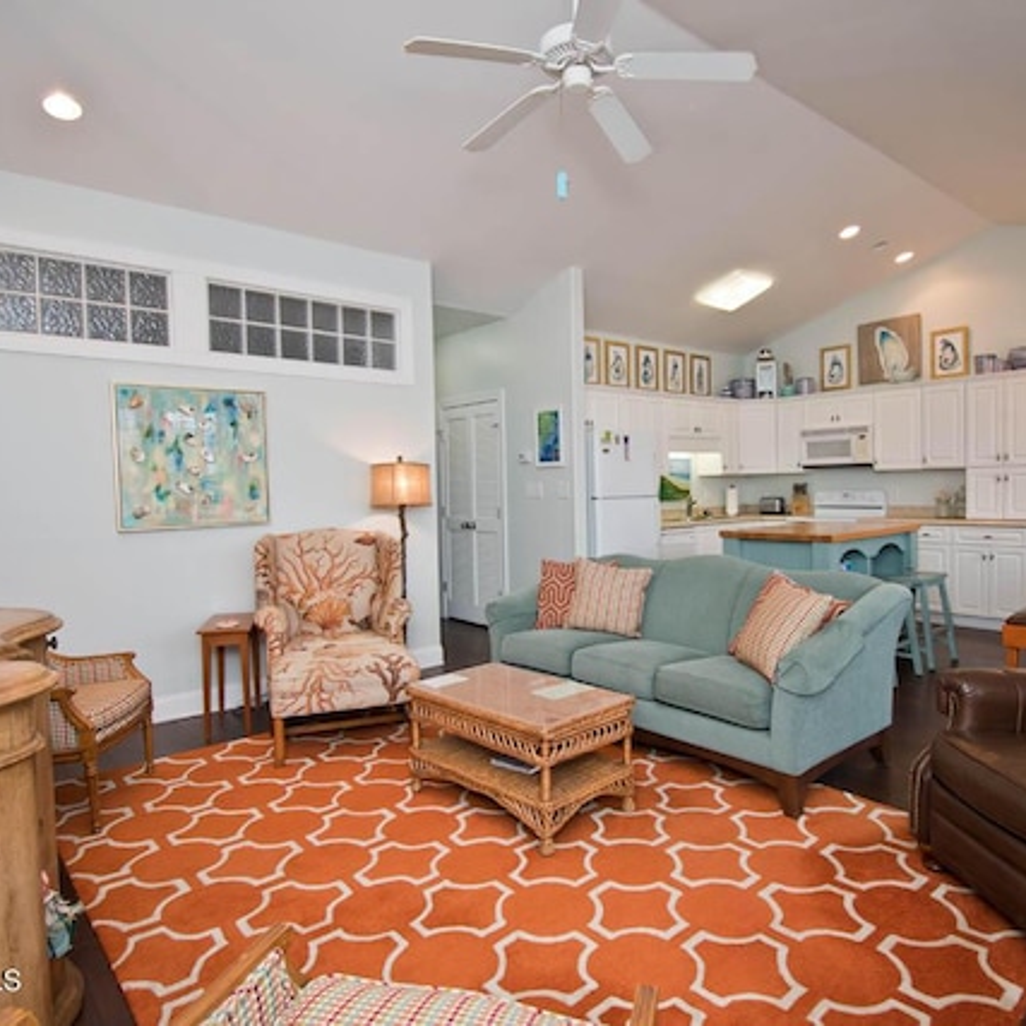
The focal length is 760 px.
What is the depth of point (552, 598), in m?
4.30
